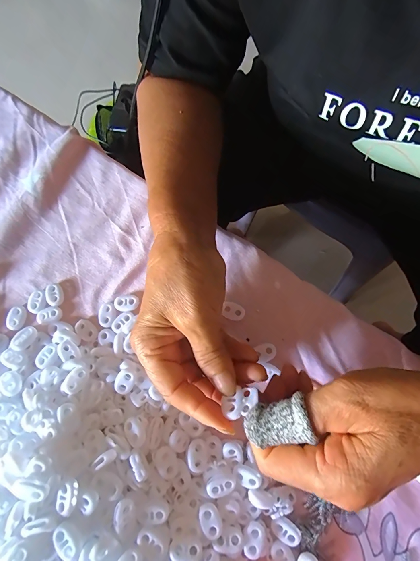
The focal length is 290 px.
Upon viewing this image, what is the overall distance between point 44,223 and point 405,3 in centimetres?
32.8

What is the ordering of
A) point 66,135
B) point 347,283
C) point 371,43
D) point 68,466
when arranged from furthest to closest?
point 347,283
point 66,135
point 68,466
point 371,43

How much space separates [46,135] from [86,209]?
106 millimetres

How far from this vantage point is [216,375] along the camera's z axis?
201mm

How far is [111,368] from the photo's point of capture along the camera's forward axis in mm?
245

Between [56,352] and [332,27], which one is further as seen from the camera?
[56,352]

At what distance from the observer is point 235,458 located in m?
0.23

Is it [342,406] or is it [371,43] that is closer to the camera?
[342,406]

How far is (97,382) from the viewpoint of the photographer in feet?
0.80

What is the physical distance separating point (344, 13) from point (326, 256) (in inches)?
26.46

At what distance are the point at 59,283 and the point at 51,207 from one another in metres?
0.08

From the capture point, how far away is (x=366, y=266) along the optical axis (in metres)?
0.57

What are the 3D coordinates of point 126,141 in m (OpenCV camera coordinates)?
(-0.181, -0.299, 0.636)

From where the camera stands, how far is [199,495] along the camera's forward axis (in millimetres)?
223

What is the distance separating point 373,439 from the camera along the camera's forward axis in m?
0.15

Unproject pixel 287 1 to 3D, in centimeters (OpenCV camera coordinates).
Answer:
(5.4, -19.3, 20.4)

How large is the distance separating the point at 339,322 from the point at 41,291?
27.8cm

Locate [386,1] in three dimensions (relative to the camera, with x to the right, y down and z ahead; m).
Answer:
(0.105, -0.165, 0.175)

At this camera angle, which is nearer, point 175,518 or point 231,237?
point 175,518

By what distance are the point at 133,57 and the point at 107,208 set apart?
2.34m

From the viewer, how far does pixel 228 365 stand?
20.5 centimetres

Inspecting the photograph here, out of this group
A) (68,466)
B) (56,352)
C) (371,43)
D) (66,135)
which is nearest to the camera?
(371,43)

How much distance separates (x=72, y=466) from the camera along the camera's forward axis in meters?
0.21
